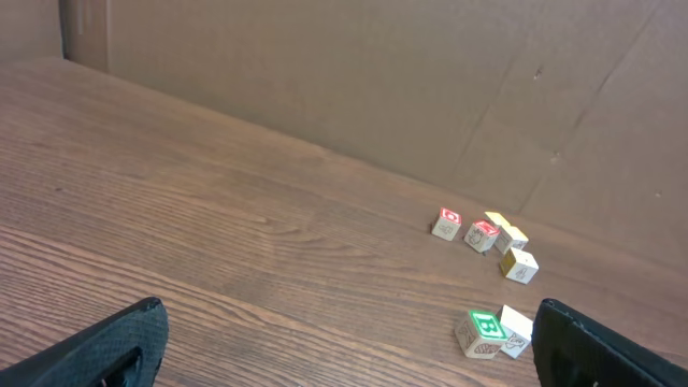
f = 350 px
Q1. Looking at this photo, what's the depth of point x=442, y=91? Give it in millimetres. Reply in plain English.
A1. Point x=442, y=91 lies at roughly 561 mm from the camera.

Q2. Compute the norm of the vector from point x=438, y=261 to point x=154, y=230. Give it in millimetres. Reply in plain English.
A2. Taking depth into account, point x=438, y=261 and point x=154, y=230 are 317 mm apart.

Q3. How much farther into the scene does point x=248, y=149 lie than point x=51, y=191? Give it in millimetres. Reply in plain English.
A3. Relative to the camera, point x=248, y=149 is deeper than point x=51, y=191 by 198 mm.

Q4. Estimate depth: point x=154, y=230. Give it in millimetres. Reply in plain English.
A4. In this image, the depth of point x=154, y=230 is roughly 329 mm.

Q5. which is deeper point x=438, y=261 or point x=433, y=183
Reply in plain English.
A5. Out of point x=438, y=261 and point x=433, y=183, the one further from the camera is point x=433, y=183.

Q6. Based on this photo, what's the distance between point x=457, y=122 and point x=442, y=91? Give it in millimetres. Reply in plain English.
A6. In the real scene, point x=457, y=122 and point x=442, y=91 are separated by 57 mm, point to point.

